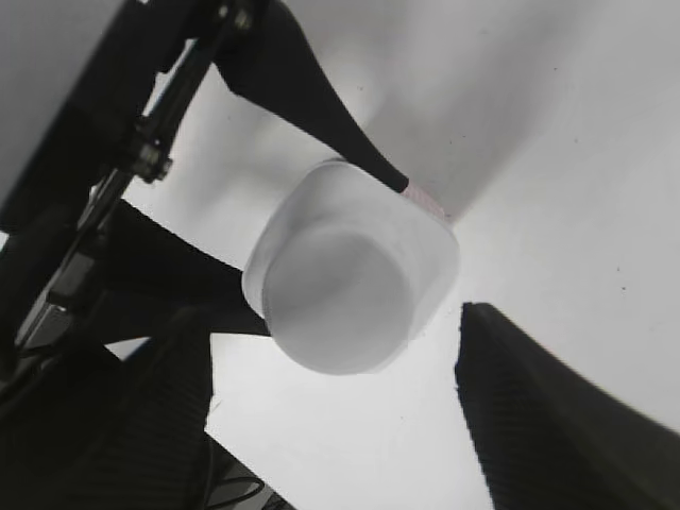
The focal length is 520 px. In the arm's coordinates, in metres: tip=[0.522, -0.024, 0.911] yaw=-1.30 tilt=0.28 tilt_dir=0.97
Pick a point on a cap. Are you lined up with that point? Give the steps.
Cap: at (337, 300)
Where the gripper would land: (346, 321)
Gap right in the image ≈ -0.003 m
Gap up in the image ≈ 0.005 m
Image right, in the arm's axes = (cos(yaw), sin(yaw)) = (cos(-1.30), sin(-1.30)) = (0.267, -0.964)
Image up, in the arm's axes = (-sin(yaw), cos(yaw)) = (0.964, 0.267)
Move = gap right * image right + gap up * image up = -0.003 * (0.267, -0.964) + 0.005 * (0.964, 0.267) = (0.004, 0.004) m
Target = tip + move = (0.522, -0.024) + (0.004, 0.004) = (0.526, -0.020) m
Distance to move = sqrt(0.004^2 + 0.004^2) = 0.006 m
Lined up (within 0.02 m)? 0.006 < 0.02, so yes
